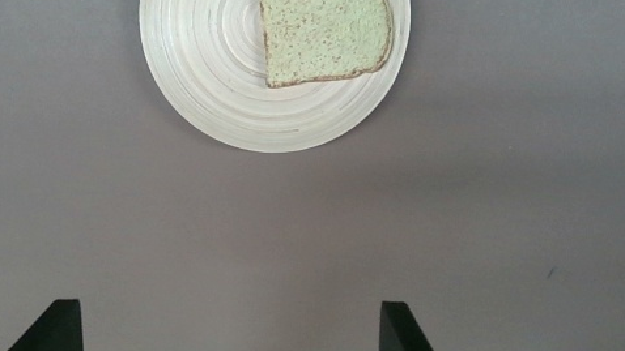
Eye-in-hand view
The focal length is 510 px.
Would you say the end effector should go up or down, in its camera view, to point directly at the bread at x=327, y=29? Reply in plain English. The gripper should go up.
How far past the fingertips, in the pointing direction, is the bread at x=327, y=29? Reply in plain English. The bread at x=327, y=29: 41.6 cm.
Which way is the bread at x=327, y=29 from the fingertips, left or right, and how far? Reply in plain English. It comes to 8.1 cm to the right.
